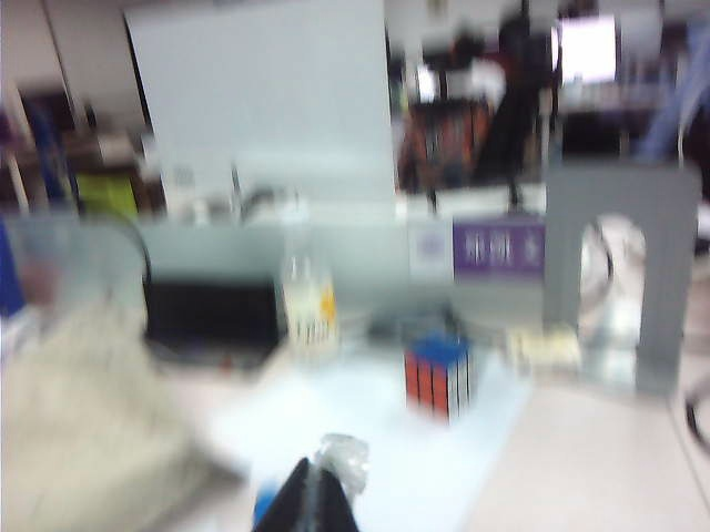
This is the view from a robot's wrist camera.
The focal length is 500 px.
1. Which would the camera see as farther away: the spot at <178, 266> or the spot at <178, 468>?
spot at <178, 266>
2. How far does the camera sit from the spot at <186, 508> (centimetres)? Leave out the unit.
46
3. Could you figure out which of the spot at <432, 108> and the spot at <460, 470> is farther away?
spot at <432, 108>
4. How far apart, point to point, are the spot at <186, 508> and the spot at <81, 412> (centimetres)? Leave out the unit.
20
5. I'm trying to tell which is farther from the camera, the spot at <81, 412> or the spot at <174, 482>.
spot at <81, 412>
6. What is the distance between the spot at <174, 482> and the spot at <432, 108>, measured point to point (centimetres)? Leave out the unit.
283
